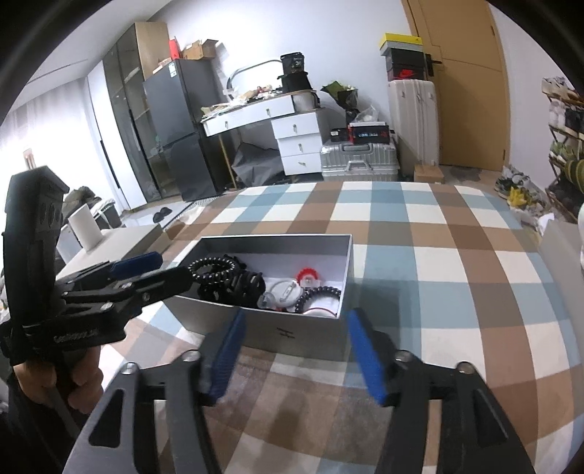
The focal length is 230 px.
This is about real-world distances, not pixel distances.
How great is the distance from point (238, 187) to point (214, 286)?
1914 mm

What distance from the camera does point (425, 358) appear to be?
0.16 m

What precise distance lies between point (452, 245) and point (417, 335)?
15.5cm

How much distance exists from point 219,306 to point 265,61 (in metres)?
2.13

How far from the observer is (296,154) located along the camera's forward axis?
157.8cm

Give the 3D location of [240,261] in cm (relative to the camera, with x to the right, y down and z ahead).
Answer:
(-7.1, 1.0, 26.8)

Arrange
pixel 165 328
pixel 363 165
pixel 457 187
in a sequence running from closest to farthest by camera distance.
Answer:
1. pixel 165 328
2. pixel 457 187
3. pixel 363 165

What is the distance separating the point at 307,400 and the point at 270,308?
0.338 feet

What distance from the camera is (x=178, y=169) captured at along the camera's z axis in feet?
6.15

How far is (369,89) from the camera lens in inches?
55.30

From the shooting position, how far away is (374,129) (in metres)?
1.10

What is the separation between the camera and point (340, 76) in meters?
1.40

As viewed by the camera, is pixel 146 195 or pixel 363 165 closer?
pixel 363 165

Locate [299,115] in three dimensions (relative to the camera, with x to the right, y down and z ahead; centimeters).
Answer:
(0.4, -96.7, 136.4)

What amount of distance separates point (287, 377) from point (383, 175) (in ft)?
4.33

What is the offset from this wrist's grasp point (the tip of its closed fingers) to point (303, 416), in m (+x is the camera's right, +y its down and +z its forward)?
(0.003, 0.090, 0.011)

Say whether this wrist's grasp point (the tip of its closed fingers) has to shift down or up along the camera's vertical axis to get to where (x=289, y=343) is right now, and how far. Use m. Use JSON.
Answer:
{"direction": "down", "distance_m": 0.037}

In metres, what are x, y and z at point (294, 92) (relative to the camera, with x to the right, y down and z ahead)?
(-0.027, -1.121, 1.275)

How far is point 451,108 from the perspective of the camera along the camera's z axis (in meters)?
1.27

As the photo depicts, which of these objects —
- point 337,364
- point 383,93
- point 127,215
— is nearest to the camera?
point 337,364

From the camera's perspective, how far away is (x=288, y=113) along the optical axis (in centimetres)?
135.5

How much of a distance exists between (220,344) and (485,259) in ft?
1.02

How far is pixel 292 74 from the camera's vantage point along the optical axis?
1.20 meters

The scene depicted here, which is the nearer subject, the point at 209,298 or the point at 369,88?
the point at 209,298

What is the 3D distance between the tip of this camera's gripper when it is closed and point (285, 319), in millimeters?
28

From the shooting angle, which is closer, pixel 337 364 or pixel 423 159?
pixel 337 364

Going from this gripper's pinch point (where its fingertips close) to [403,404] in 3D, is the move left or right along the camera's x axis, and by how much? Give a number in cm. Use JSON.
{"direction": "right", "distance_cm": 2.9}
